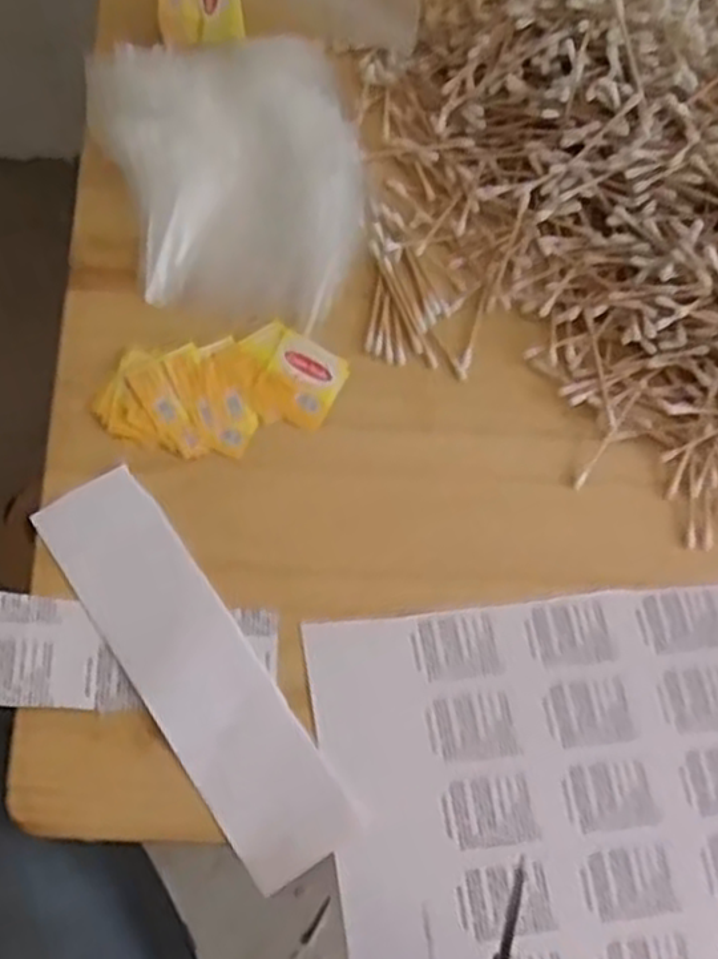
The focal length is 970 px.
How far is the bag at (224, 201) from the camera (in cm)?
55.1
